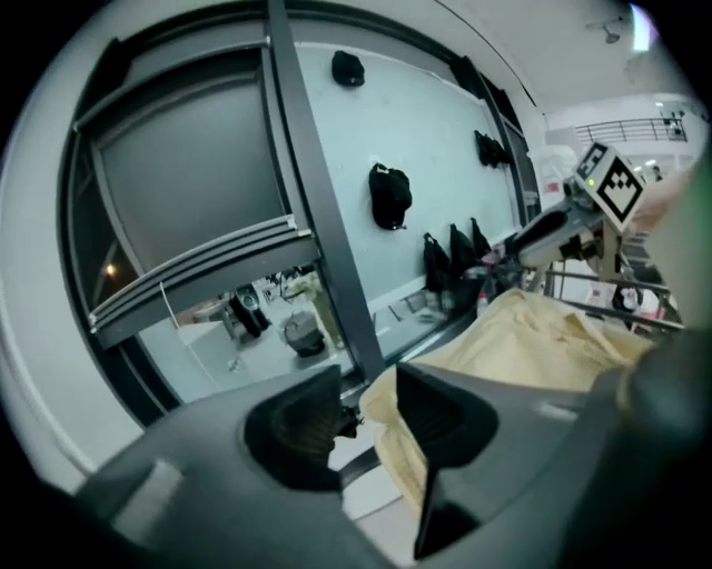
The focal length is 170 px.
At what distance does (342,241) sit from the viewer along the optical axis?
427 mm

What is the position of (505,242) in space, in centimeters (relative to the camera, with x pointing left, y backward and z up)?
(-130.7, -124.9, 33.4)

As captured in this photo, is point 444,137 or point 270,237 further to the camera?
point 444,137

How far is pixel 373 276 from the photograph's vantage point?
0.60m

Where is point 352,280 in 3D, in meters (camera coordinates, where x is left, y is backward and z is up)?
(0.028, -0.451, -0.003)

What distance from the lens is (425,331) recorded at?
2.924ft

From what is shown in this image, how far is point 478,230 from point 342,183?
2.549 ft

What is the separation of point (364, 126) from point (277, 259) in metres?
0.59

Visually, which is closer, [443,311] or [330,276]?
[330,276]

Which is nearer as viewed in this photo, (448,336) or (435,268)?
(435,268)

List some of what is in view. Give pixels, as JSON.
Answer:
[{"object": "cloth", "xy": [534, 335]}]

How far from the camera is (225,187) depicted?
36.3 centimetres

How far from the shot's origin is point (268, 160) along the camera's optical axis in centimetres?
39.3

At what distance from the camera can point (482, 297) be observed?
0.77 metres

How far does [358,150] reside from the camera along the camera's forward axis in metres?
0.52

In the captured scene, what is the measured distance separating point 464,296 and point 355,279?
0.84 meters

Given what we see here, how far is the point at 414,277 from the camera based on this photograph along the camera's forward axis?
2.255ft

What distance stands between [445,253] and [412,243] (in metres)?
0.16
